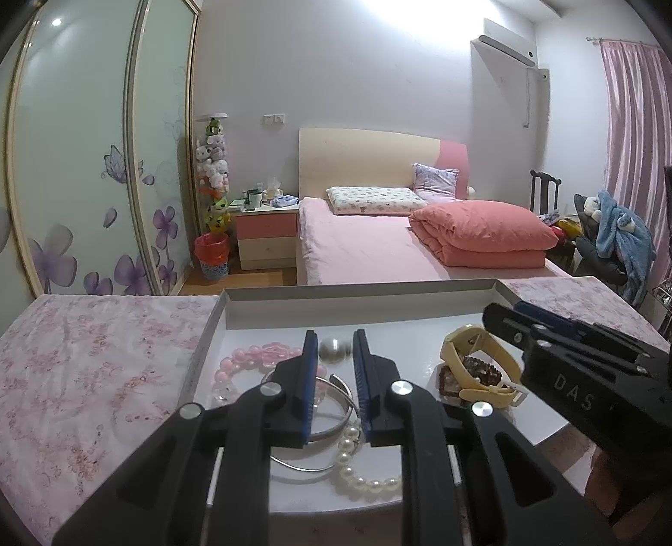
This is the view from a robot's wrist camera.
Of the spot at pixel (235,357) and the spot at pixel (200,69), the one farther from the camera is the spot at pixel (200,69).
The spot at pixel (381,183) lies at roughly 2.01 metres from the camera.
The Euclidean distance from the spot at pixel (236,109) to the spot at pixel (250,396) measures 2.17 metres.
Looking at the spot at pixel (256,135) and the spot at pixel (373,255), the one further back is the spot at pixel (256,135).
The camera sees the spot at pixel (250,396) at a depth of 0.07 metres.
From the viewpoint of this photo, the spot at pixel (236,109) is 1.65 metres away.
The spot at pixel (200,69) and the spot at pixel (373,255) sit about 1.98 metres from each other.
